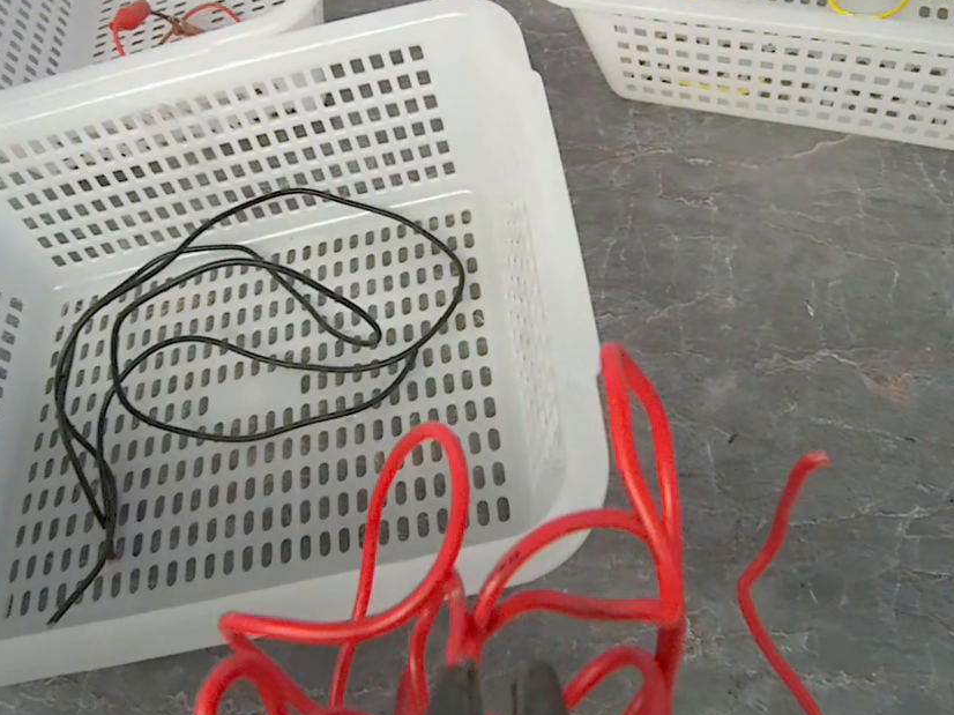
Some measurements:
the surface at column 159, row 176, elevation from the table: 58 mm
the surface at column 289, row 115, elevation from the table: 73 mm
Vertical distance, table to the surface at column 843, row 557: 0 mm
